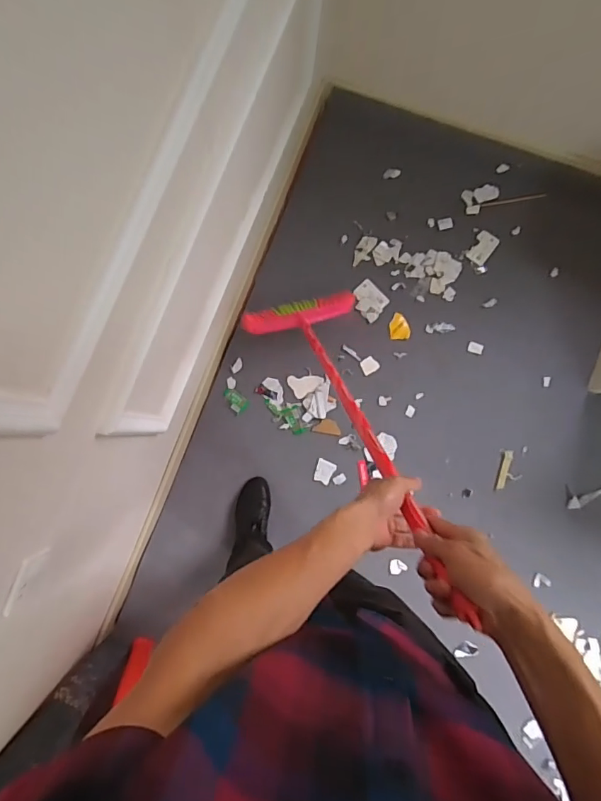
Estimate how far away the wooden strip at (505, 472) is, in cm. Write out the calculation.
Edges: (509, 450), (499, 490)
True span: about 12.0 cm
Span in pixels = sqrt((509 - 499)^2 + (490 - 450)^2) = 41 px
Focal length: about 450 px
Distance = focal length * true span / span in pixels = 450 * 12.0 / 41 = 131.7 cm
